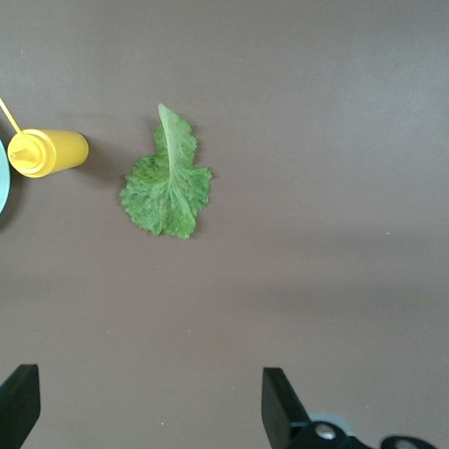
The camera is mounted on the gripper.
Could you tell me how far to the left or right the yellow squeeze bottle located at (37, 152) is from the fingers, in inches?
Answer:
4.8in to the left, approximately.
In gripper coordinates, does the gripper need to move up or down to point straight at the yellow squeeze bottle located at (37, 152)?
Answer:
The gripper should go up.
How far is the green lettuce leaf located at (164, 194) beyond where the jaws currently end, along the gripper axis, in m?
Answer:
About 0.352m, forward only.
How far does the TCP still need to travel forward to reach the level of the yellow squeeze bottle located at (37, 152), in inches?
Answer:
Around 8.5in forward.
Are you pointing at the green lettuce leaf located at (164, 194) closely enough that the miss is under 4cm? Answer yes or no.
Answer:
No.
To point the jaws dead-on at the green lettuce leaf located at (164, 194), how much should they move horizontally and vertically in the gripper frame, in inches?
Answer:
It's 0.2in to the left and 3.0in up.
